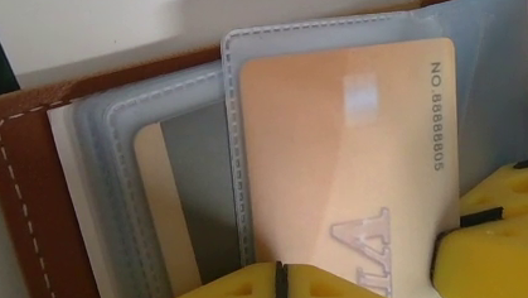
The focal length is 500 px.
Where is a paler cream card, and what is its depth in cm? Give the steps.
Location: (164, 207)
Edges: (149, 206), (232, 192)
Span in the image = √((232 - 149)² + (206 - 192)²) = 84 px
Actual span ≈ 1.6 cm
Distance = focal length × actual span / span in the image = 500 × 1.6 / 84 = 9.5 cm
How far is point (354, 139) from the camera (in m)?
0.10
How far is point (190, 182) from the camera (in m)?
0.09
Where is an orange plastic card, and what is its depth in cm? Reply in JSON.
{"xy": [345, 156], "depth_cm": 10.2}
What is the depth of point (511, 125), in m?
0.15
